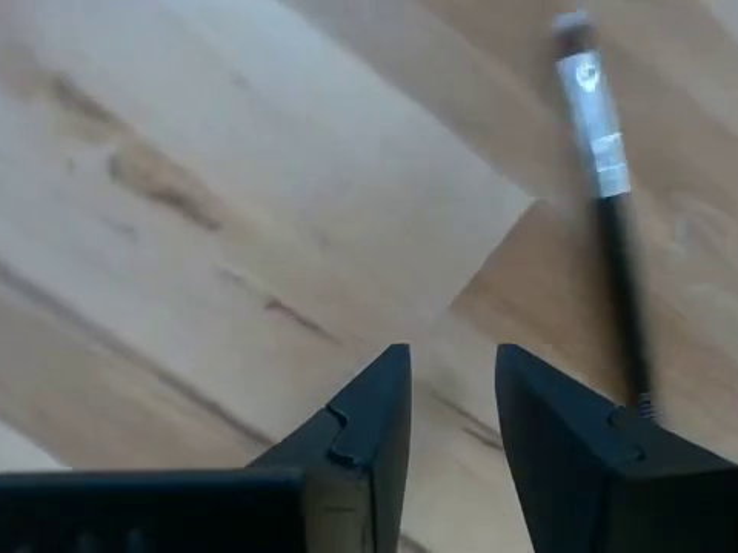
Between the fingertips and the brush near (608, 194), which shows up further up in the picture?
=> the brush near (608, 194)
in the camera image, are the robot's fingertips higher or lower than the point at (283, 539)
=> higher
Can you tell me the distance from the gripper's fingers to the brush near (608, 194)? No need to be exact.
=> 2 inches
